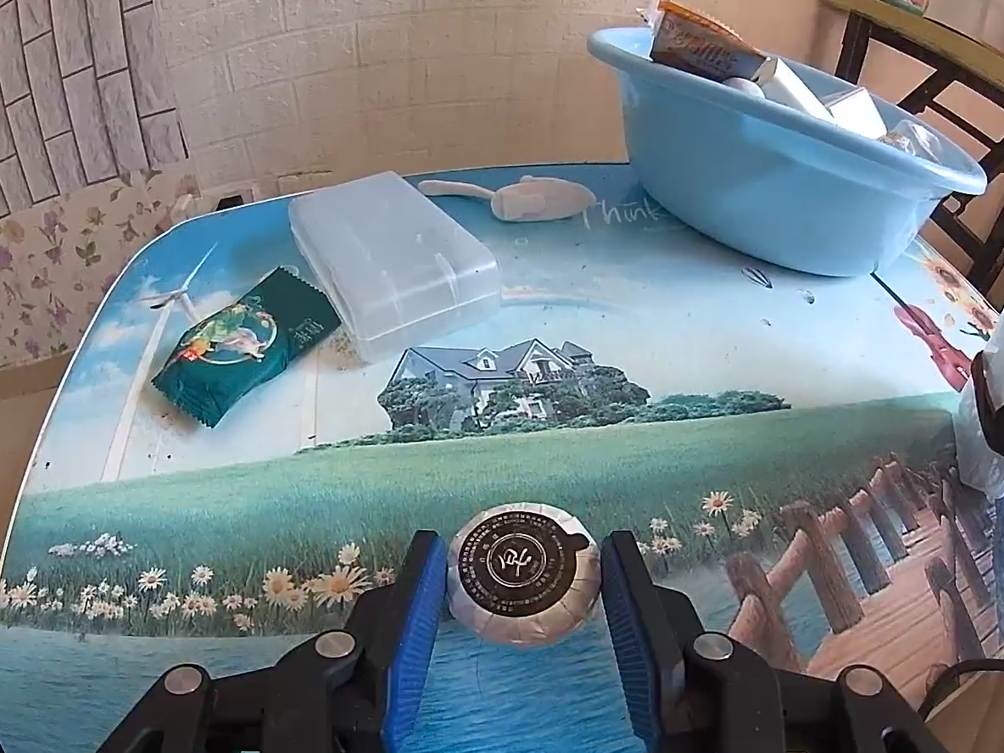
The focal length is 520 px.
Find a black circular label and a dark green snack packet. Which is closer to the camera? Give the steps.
Black circular label: pixel (518, 562), depth ≈ 11.9 cm
Dark green snack packet: pixel (250, 340), depth ≈ 18.5 cm
Comparison: 11.9 < 18.5
Closer: black circular label
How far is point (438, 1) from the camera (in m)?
0.552
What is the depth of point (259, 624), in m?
0.125
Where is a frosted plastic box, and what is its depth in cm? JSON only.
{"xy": [400, 271], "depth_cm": 18.0}
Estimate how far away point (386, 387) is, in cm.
18.5
